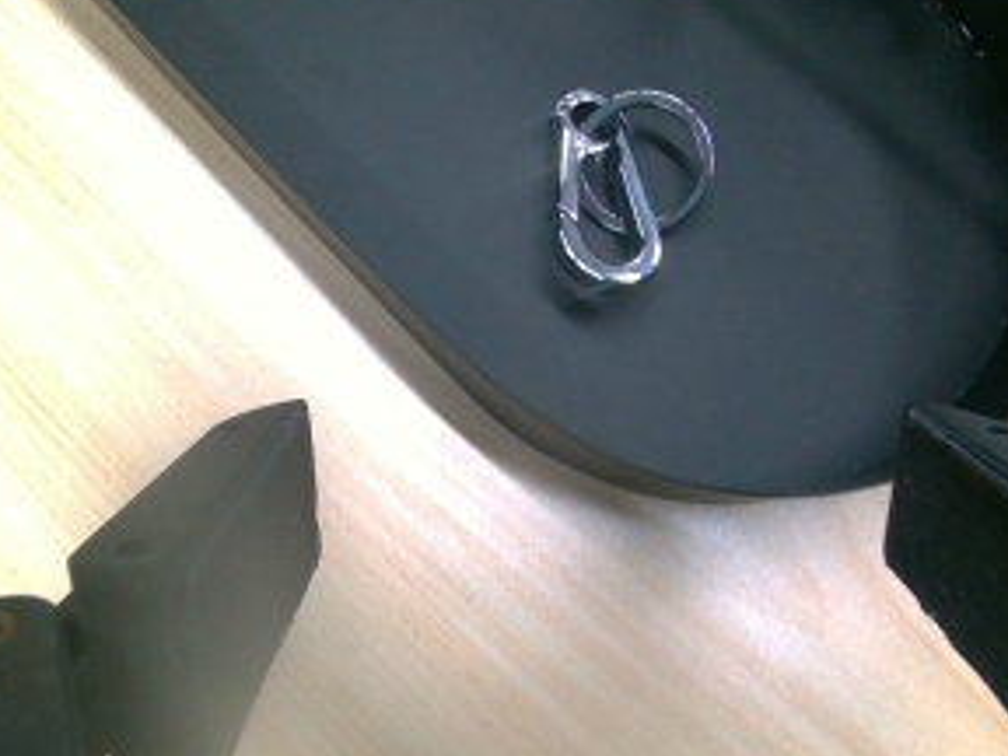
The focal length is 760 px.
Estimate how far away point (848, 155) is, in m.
0.174
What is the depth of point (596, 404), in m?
0.158
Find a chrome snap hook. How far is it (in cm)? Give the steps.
Location: (589, 120)
Opposite edges: (561, 187), (705, 187)
Span in the image = 705 - 561 = 144 px
True span ≈ 3.2 cm
Depth = focal length · true span / span in the image = 760 · 3.2 / 144 = 16.9 cm
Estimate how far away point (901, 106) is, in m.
0.177
